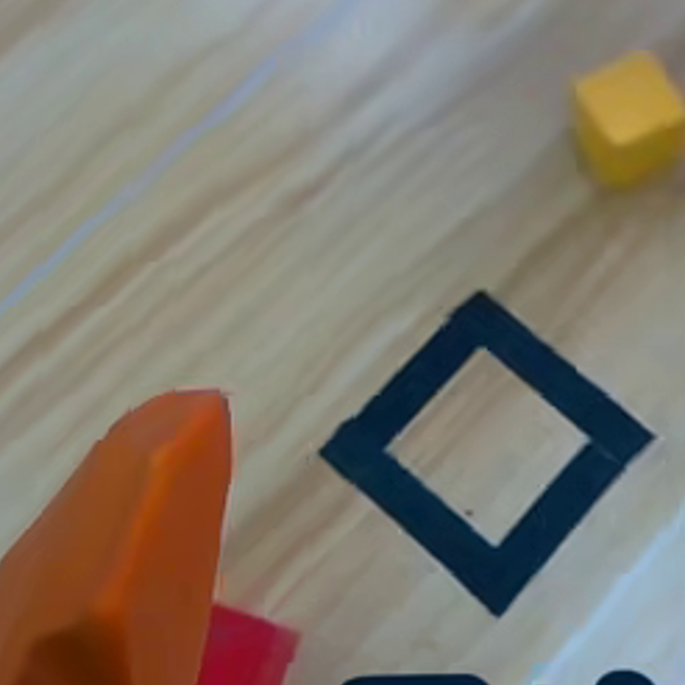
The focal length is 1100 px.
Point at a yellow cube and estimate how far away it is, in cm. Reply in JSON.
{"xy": [633, 115], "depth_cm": 47.6}
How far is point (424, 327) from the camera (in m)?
0.485
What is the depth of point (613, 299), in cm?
48.9
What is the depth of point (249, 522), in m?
0.456
